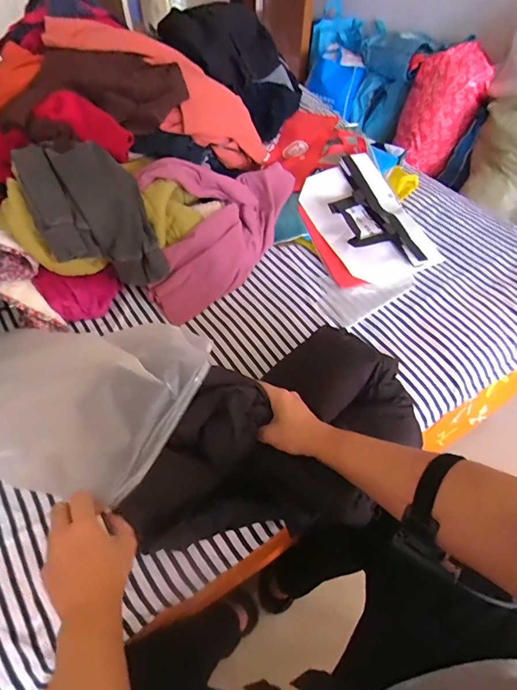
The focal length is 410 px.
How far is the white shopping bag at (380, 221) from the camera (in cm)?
98.7
